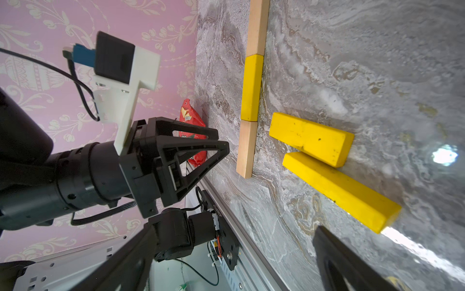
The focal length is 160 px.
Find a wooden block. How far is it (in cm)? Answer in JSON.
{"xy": [247, 134], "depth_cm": 26.1}
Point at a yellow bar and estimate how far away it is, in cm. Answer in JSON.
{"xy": [254, 61], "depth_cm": 23.9}
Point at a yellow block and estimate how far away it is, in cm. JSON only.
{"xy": [365, 204], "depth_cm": 11.4}
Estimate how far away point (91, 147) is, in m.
0.162
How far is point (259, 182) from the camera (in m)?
0.263
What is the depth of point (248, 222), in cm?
29.7
